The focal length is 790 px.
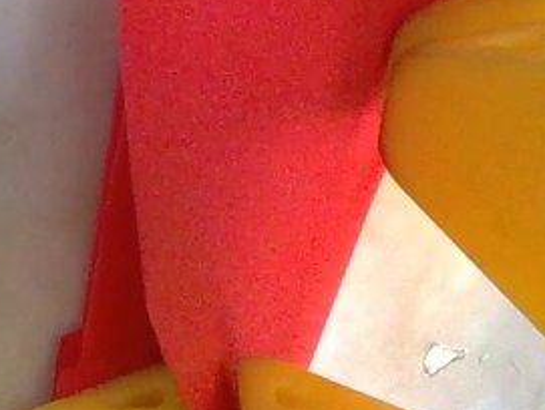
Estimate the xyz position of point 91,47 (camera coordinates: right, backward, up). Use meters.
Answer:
(-0.017, -0.073, 0.015)

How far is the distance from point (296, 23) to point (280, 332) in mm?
39

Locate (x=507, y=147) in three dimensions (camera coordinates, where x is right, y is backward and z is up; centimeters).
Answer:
(2.4, -8.1, 0.6)

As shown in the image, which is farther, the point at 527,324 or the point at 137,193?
the point at 527,324

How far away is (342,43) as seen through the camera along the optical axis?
0.300 feet

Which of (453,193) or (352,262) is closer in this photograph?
(453,193)

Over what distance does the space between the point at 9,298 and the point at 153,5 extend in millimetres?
31

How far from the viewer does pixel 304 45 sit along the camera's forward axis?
87 millimetres

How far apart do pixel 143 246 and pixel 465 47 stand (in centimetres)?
4.0

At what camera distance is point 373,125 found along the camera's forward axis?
101 millimetres

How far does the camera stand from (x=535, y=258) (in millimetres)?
82

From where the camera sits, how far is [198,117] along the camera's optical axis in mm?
81

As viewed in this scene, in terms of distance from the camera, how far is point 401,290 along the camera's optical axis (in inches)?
4.86

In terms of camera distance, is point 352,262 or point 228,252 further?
point 352,262

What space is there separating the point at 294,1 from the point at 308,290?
38mm

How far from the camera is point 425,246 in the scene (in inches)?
4.91

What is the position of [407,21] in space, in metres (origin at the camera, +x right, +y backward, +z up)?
(0.017, -0.099, 0.023)

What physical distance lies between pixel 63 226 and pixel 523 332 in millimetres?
108

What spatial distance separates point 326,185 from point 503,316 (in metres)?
0.07

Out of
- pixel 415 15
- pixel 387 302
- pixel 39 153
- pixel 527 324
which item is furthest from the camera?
pixel 527 324

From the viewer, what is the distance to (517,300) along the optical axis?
0.278 feet

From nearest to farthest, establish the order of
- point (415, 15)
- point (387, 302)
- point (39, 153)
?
point (39, 153)
point (415, 15)
point (387, 302)

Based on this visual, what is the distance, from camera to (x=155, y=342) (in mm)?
88
